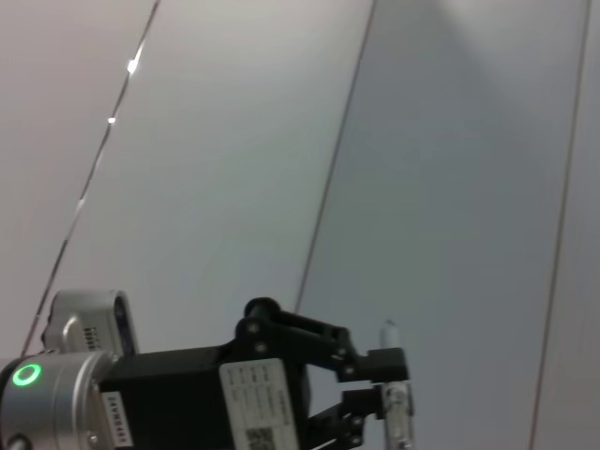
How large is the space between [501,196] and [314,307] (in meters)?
0.329

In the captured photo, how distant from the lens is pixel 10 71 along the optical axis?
2.358 feet

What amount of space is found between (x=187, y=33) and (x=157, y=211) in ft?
0.899

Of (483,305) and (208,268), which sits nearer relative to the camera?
(483,305)

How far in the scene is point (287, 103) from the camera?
926 mm

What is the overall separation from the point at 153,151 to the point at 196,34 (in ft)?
0.646

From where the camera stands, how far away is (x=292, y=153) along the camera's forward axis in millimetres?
922

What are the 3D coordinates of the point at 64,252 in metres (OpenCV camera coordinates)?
(-0.311, 0.034, 0.736)

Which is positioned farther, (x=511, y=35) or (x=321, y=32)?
(x=321, y=32)

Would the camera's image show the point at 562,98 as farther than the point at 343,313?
No

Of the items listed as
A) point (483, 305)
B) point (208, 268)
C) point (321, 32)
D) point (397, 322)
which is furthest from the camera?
point (321, 32)

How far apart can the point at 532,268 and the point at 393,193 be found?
0.256 meters

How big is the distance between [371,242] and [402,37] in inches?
14.51

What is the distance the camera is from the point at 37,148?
727 millimetres

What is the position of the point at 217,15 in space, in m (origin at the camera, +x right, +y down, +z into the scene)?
(-0.137, -0.324, 0.880)

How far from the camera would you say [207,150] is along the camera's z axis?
849mm

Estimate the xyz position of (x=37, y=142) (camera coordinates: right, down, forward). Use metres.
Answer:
(-0.341, -0.105, 0.727)

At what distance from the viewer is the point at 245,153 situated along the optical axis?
87.9cm

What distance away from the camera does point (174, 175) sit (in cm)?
81.9

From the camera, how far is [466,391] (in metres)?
0.628

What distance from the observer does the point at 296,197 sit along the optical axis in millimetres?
918

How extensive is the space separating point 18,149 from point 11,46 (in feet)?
0.434

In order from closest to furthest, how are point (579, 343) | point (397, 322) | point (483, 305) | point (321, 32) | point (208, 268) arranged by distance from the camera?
1. point (579, 343)
2. point (483, 305)
3. point (397, 322)
4. point (208, 268)
5. point (321, 32)
